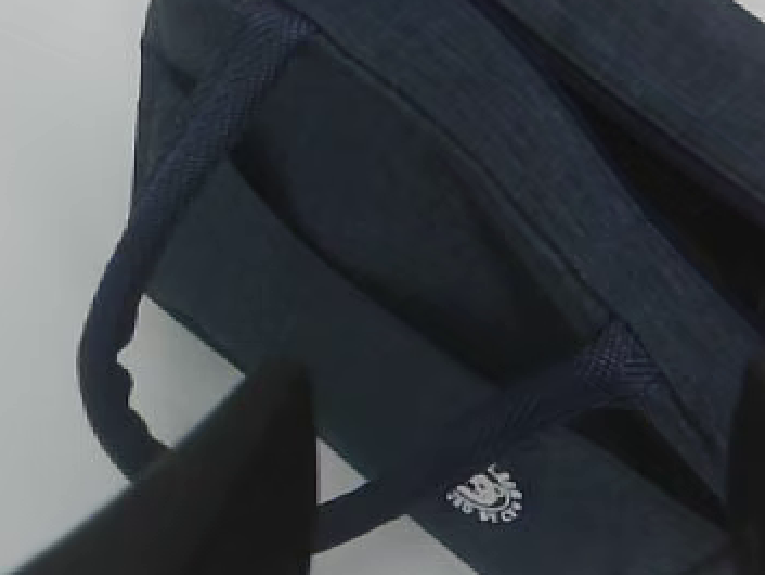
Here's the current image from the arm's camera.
[INFO] tool-frame planar gripper move to the round white logo: 0.7 cm to the left, 14.5 cm down.
[INFO] fingertip plane to the bag at (473, 163): 12.1 cm.
[INFO] gripper advance to level with the round white logo: 16.7 cm.
[INFO] the bag at (473, 163) lateral side relative to the gripper: Left.
